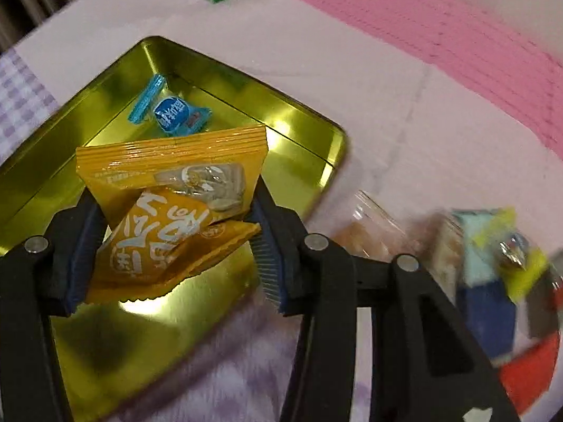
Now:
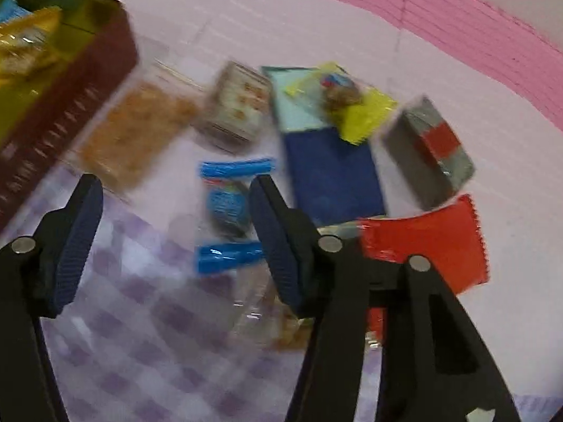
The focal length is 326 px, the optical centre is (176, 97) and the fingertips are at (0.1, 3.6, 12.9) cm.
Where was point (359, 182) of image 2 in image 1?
[502, 328]
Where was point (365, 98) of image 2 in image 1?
[529, 259]
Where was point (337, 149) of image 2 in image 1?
[497, 300]
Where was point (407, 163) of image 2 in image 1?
[535, 308]
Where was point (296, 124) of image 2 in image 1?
[475, 276]
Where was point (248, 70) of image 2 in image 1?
[453, 224]
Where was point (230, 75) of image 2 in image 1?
[441, 232]
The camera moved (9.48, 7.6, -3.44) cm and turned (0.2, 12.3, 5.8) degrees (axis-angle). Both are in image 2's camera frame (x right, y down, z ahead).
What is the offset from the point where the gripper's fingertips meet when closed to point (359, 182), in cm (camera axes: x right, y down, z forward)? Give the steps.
Same point in image 1: (502, 328)
Lens distortion: too large to triangulate
Estimated depth ≈ 15.1 cm
Right of the camera ≈ 9.8 cm
Down from the camera ≈ 4.6 cm
Offset = (right, down, depth) − fingertips = (9.8, 4.6, 15.1) − (0.1, 3.6, 12.9) = (9.7, 1.0, 2.2) cm
Between the fingers? no
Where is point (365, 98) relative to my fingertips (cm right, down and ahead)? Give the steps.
Same point in image 1: (529, 259)
Lens distortion: too large to triangulate
Estimated depth ≈ 15.8 cm
Right of the camera ≈ 10.5 cm
Down from the camera ≈ 0.1 cm
Offset = (right, down, depth) − fingertips = (10.5, 0.1, 15.8) − (0.1, 3.6, 12.9) = (10.4, -3.5, 2.9) cm
Between the fingers? no
